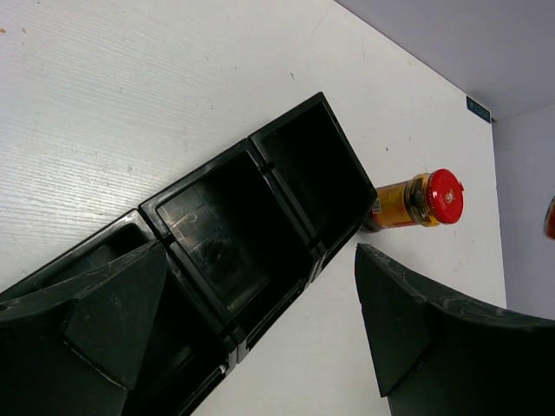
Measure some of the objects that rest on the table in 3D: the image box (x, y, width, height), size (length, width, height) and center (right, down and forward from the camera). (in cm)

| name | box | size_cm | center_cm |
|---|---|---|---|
| black plastic bin | [141, 140, 178, 221] | [16.3, 11.6, 8.1] | [-4.6, 4.1, 33.2] |
| black plastic bin | [250, 93, 127, 174] | [16.7, 11.6, 8.2] | [3.3, -2.4, 39.9] |

